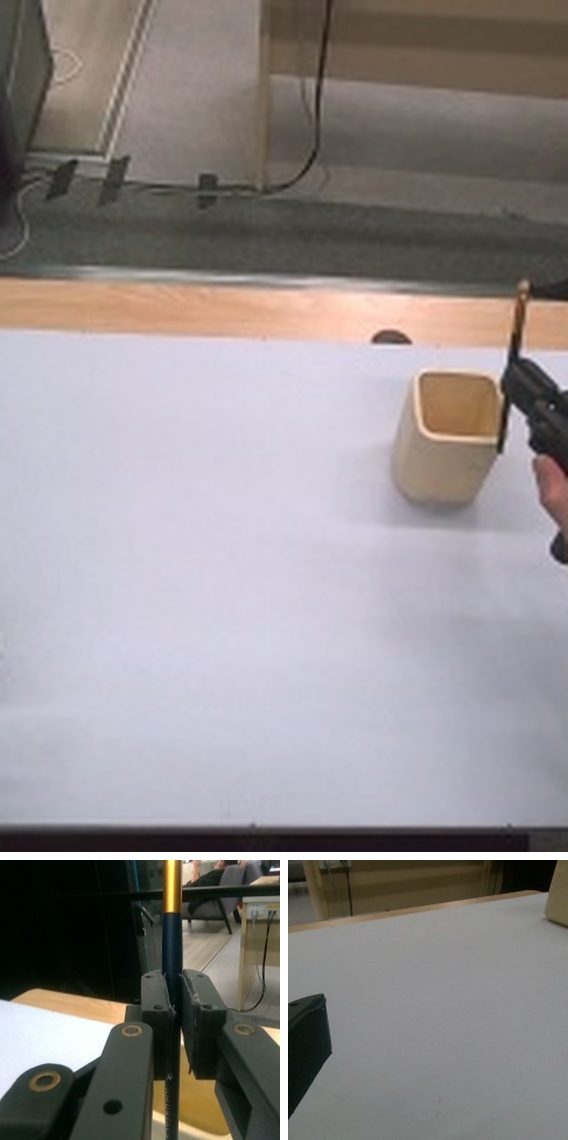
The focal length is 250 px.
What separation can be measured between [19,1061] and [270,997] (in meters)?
1.753

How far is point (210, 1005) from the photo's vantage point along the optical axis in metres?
0.080

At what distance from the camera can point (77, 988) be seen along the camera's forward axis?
1.599 meters

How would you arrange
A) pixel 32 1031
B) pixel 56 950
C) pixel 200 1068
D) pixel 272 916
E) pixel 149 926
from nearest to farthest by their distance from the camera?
pixel 200 1068, pixel 32 1031, pixel 272 916, pixel 56 950, pixel 149 926

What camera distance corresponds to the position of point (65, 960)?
150.2 centimetres

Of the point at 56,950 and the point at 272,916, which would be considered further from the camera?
the point at 56,950

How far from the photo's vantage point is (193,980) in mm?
96

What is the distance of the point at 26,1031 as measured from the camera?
50.1 centimetres

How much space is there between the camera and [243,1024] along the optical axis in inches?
2.98

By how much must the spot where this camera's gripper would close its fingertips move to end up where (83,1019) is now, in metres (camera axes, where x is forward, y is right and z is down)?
(0.393, -0.125, 0.031)

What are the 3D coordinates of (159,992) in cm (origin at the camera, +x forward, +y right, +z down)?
(9.3, 0.7, -0.3)

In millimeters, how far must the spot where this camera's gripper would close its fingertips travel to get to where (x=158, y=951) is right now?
1920

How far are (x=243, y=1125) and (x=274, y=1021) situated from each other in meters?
1.665

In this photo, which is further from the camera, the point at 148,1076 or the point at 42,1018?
the point at 42,1018

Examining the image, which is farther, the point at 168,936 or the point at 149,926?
the point at 149,926

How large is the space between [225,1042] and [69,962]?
5.008 ft

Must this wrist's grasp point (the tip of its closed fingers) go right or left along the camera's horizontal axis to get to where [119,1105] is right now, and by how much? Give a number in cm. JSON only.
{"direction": "left", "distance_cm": 2.0}

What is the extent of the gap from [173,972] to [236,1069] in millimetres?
49

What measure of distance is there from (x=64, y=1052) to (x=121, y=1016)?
140 millimetres

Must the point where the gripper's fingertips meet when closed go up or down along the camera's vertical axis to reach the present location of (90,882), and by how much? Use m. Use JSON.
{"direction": "up", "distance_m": 0.625}

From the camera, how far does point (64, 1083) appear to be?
60mm

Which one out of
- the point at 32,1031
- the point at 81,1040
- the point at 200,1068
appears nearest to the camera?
the point at 200,1068

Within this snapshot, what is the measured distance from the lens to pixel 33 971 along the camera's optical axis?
56.39 inches

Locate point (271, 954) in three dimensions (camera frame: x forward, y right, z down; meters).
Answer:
(1.387, 0.742, -0.261)

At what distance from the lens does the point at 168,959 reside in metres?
0.102

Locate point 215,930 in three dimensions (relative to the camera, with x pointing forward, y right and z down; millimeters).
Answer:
(3379, 1022, -941)

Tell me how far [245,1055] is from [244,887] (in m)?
1.074
